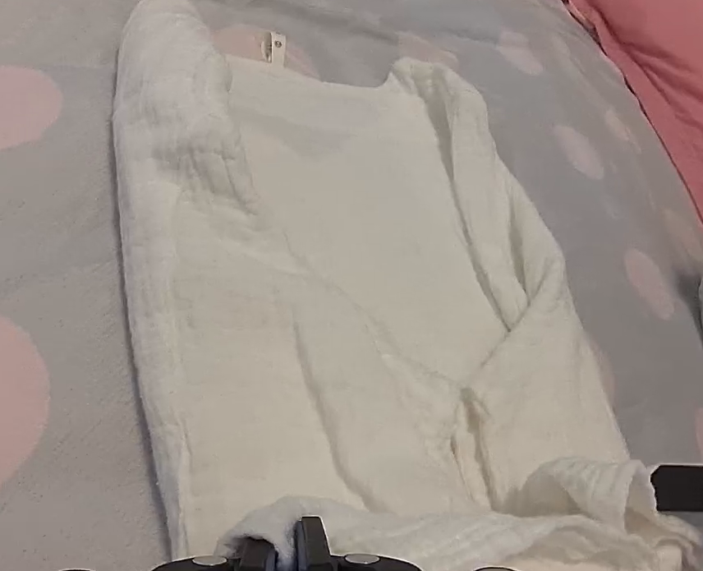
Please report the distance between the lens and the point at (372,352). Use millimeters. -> 218 mm
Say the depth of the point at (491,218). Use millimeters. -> 375 mm
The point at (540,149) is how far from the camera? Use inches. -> 19.9 in
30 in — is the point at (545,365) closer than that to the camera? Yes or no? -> yes
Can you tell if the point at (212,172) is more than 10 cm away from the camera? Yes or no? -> yes
